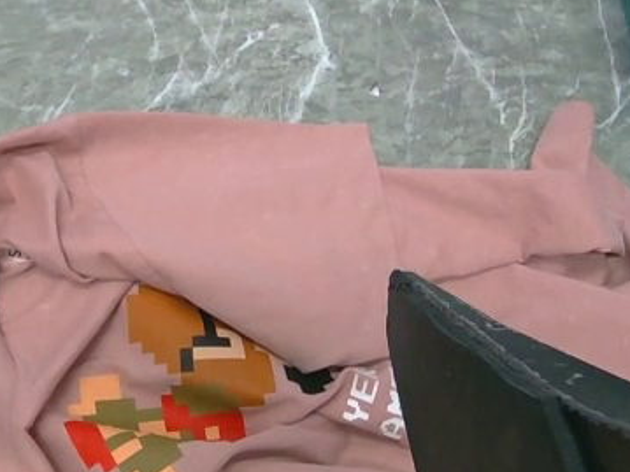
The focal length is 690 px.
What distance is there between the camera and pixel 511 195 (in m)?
0.44

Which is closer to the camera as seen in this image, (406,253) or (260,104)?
(406,253)

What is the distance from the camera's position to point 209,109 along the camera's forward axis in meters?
0.45

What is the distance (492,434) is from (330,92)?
408 millimetres

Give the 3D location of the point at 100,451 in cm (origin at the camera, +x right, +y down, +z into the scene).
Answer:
(-10.1, 10.2, 31.7)

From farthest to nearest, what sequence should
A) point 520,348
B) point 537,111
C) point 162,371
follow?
point 537,111 → point 162,371 → point 520,348

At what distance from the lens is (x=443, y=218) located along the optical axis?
0.45 m

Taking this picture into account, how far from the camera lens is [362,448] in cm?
37.5

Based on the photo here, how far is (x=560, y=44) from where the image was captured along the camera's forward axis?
1.859 ft

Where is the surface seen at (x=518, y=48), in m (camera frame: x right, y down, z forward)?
(0.156, -0.146, 0.553)

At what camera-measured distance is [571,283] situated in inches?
16.58

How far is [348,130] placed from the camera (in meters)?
0.47

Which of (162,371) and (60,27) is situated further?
(60,27)

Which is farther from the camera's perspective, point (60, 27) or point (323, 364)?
point (60, 27)

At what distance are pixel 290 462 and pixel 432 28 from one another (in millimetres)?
348

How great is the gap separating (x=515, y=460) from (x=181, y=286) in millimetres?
297

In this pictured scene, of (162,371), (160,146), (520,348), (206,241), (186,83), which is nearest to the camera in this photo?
(520,348)

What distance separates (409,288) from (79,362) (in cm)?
26.5

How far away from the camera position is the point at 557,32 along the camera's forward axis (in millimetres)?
572

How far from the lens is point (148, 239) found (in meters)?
0.38

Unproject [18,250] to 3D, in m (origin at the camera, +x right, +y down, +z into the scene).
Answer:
(-0.164, 0.008, 0.362)

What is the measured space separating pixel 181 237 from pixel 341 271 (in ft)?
0.31

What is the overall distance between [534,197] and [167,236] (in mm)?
220
